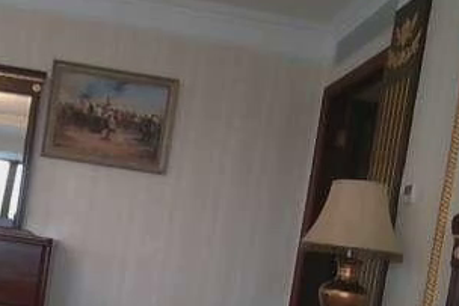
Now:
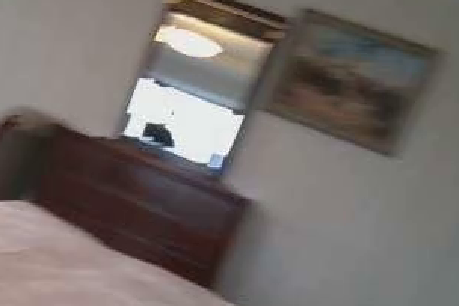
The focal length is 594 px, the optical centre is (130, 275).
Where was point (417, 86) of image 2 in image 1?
[167, 112]
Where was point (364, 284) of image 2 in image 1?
[171, 288]
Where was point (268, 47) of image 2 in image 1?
[29, 100]
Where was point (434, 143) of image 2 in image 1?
[193, 156]
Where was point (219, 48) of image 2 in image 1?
out of view
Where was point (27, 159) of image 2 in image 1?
out of view
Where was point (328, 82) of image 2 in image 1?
[93, 121]
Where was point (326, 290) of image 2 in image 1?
[142, 302]
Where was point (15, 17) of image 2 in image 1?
out of view
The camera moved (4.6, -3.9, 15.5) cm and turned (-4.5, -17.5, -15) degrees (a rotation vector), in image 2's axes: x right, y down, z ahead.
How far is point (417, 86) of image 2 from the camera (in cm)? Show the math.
Same point in image 1: (167, 112)
Lens distortion: small
With the camera's turn undone = (167, 112) rotated by (4.5, 17.5, 15) degrees = (414, 87)
Disparity in x = 414 - 417 = -3 px, too small to triangulate
Depth ≈ 321.4 cm
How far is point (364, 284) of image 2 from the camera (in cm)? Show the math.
Same point in image 1: (171, 288)
Lens distortion: small
With the camera's turn undone = (171, 288) rotated by (4.5, 17.5, 15) degrees = (362, 277)
Disparity in y = 277 - 284 = -7 px, too small to triangulate
Depth ≈ 340.7 cm
